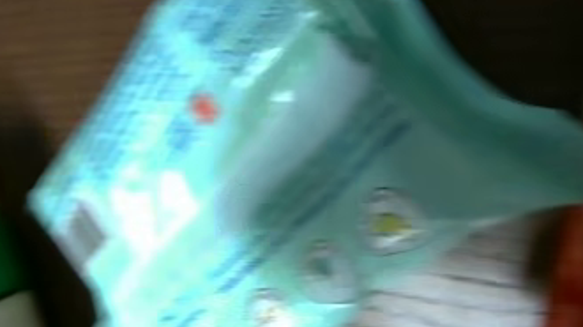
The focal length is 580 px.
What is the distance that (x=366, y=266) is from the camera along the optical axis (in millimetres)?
101

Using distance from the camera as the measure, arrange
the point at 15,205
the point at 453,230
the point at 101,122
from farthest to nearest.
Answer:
the point at 15,205 → the point at 101,122 → the point at 453,230

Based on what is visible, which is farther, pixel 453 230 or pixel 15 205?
pixel 15 205

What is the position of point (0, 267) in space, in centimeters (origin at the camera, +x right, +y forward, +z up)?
(-8.7, 16.5, -3.1)

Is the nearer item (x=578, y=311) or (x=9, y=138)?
(x=578, y=311)

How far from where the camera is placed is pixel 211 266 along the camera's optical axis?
0.117 m

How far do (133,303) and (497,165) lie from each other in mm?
88

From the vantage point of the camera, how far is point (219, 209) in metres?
0.112

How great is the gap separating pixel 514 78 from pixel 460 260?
0.037 metres

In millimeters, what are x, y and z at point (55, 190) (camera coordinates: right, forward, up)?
(-60, 143, -7)

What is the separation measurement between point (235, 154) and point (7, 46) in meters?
0.107

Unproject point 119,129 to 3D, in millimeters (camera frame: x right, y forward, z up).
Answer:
(-38, 125, 7)

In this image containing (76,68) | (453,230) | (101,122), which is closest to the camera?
(453,230)

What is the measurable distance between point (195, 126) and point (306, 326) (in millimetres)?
45

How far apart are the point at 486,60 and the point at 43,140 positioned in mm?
130

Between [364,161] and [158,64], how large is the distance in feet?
0.155

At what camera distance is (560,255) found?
0.356 ft

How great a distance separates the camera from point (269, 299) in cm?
11.2

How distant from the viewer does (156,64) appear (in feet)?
0.378

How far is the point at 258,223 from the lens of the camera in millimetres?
109

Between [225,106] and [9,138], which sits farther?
[9,138]

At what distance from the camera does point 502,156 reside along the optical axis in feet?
0.298

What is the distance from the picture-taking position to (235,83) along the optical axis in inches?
4.17
